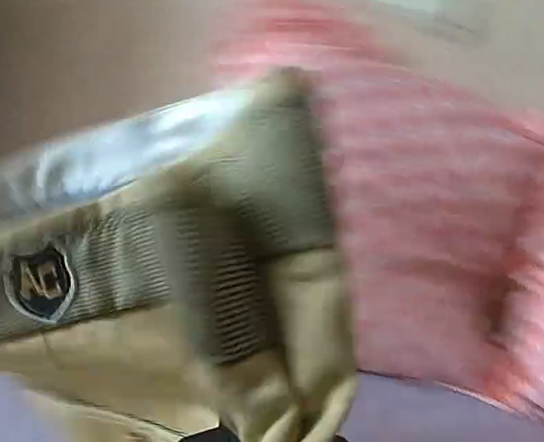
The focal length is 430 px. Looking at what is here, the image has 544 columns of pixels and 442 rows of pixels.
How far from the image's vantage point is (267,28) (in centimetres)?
55.7

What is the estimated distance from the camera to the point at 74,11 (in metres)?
0.56

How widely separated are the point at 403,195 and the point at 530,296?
10.59 inches

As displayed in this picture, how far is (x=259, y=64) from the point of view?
21.82 inches

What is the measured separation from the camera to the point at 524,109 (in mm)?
565

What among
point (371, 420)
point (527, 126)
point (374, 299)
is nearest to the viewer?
point (371, 420)

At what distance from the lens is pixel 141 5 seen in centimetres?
56.4

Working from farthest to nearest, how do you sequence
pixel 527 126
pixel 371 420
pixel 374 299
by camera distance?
pixel 527 126
pixel 374 299
pixel 371 420

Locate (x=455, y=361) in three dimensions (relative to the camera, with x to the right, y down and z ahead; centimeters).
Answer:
(22.1, 16.0, 45.8)

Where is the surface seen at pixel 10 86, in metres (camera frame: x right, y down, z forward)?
(-0.428, -0.245, 0.599)

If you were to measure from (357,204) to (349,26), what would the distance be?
262mm

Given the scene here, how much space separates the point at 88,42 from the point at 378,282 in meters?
0.54

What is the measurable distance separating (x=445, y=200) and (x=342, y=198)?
5.35 inches

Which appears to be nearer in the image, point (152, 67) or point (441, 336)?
point (441, 336)

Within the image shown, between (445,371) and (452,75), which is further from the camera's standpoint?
(452,75)

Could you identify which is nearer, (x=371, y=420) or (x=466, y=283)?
(x=371, y=420)

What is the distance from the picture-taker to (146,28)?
576 millimetres

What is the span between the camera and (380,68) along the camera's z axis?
1.738 feet

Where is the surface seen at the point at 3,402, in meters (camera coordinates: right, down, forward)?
(-0.198, 0.124, 0.247)

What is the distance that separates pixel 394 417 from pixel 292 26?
49.9 cm

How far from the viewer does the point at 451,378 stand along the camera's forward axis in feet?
1.51

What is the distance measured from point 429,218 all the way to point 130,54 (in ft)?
1.57

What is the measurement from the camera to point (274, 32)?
0.55 m
